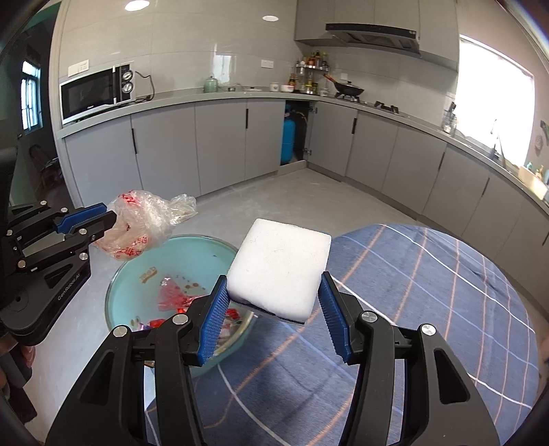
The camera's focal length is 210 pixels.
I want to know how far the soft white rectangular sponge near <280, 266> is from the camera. 119 mm.
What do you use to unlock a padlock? A key or a code
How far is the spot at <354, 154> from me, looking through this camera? 1727 mm.
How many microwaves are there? There is one microwave.
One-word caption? Kitchen
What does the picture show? Robot grippers are handling a white block and a crumpled clear plastic bag near a pale green bin in a kitchen with grey cabinets.
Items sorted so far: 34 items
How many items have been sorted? 34 items
